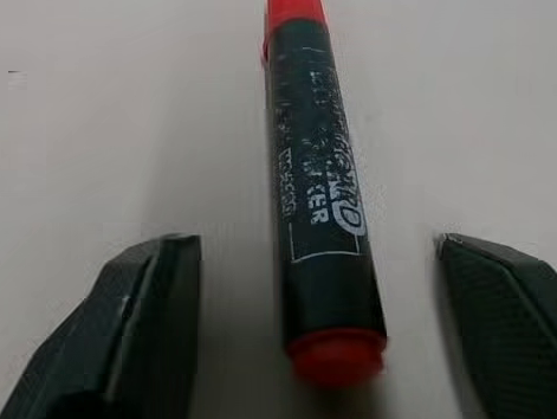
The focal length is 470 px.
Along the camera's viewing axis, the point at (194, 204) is 11.9 centimeters out.
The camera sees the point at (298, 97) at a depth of 10.7 centimeters.
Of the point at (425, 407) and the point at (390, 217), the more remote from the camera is the point at (390, 217).
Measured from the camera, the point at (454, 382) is 9.2 centimeters away.
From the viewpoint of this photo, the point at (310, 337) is 7.5 centimeters away.
